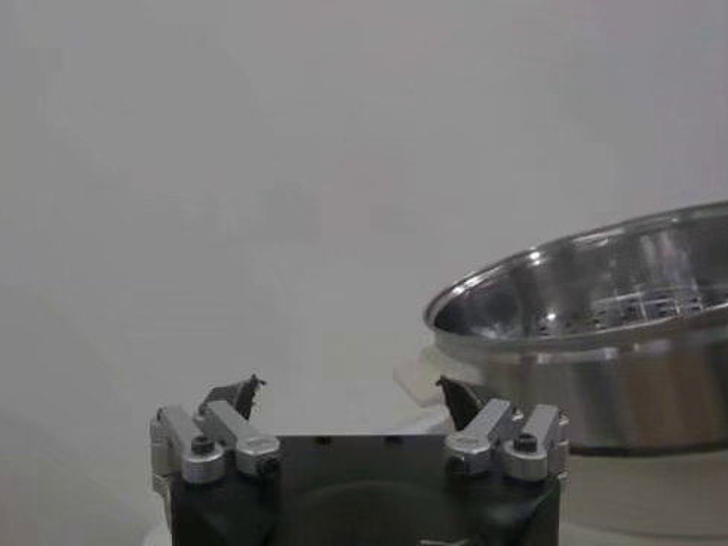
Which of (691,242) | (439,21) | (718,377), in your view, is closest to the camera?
(718,377)

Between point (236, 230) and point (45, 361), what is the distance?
11.68 inches

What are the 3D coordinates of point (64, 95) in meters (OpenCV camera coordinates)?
(-0.368, -0.218, 0.567)

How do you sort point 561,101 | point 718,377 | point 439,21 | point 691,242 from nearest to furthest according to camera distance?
point 718,377, point 691,242, point 439,21, point 561,101

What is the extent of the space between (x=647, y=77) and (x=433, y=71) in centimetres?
34.8

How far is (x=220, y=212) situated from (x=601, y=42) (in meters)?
0.61

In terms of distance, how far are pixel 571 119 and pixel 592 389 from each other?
0.57 meters

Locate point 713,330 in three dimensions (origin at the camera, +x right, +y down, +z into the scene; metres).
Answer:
(0.178, 0.029, 0.263)

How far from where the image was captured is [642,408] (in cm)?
28.1

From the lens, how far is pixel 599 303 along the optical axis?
0.48 m

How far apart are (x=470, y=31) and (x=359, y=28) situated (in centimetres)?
16.1

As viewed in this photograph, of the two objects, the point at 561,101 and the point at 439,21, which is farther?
the point at 561,101

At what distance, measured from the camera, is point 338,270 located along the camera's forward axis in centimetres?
67.9

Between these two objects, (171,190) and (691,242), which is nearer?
(691,242)

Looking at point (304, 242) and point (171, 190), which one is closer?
point (171, 190)

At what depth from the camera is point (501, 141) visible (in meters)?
0.72

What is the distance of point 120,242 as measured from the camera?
60.0 centimetres

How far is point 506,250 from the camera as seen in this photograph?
74.2 centimetres

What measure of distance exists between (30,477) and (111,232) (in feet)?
1.12

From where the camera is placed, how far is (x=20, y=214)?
566 mm

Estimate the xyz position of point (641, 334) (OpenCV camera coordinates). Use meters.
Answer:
(0.147, 0.033, 0.272)

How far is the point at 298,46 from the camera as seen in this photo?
63.5 cm

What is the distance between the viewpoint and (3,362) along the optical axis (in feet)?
1.89
